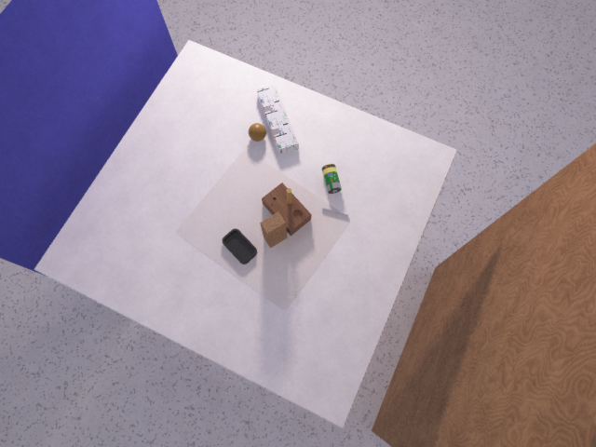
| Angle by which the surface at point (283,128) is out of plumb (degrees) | 90° |
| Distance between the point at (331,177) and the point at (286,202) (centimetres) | 12 cm |
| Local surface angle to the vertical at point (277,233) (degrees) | 1° |
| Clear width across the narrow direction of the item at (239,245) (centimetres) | 4 cm |
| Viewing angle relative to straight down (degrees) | 18° |
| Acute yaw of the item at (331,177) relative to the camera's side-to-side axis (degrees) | 78° |
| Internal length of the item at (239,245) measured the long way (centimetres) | 7 cm |
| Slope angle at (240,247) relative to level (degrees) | 0° |
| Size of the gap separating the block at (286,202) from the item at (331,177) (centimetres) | 7 cm |
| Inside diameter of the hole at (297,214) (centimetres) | 2 cm |
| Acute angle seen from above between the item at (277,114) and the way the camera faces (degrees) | 20° |
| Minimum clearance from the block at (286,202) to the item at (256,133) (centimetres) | 13 cm |
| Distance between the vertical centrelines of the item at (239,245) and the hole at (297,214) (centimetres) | 14 cm |
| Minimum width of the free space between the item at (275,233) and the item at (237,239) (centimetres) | 3 cm |
